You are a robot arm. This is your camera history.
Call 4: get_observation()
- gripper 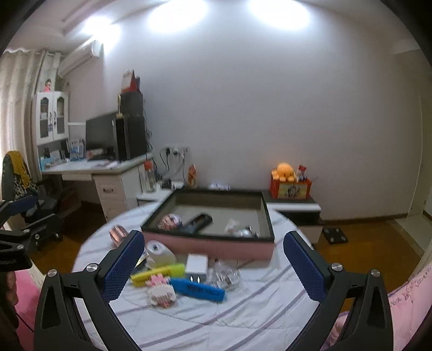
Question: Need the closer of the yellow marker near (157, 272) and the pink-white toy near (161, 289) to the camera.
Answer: The pink-white toy

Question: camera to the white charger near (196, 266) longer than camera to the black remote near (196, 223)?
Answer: No

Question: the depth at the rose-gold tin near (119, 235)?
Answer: 31.6 cm

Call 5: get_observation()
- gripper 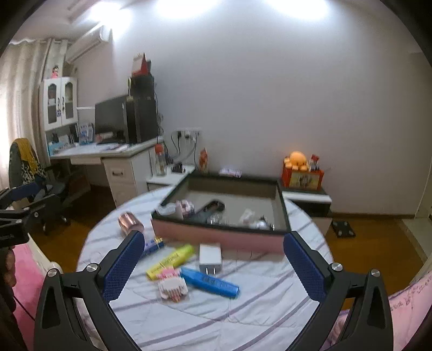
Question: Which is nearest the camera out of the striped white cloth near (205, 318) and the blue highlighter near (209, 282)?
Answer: The striped white cloth

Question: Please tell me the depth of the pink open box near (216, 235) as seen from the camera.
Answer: 29.9 cm

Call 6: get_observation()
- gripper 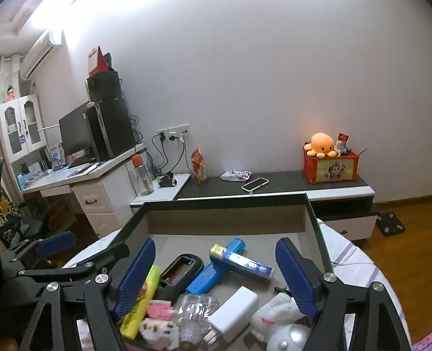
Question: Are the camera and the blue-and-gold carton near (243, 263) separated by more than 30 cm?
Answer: No

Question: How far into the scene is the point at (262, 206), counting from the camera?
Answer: 27.8 cm

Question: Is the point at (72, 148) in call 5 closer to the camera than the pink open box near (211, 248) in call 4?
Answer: No

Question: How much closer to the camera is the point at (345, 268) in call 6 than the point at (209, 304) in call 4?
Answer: 3.0 cm

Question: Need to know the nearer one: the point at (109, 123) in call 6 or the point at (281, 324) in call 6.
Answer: The point at (281, 324) in call 6

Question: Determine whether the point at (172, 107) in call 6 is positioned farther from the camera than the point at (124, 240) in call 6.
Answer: Yes

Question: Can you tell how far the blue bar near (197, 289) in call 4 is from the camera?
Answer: 22.7 cm

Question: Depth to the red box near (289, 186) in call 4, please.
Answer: 119.6 cm

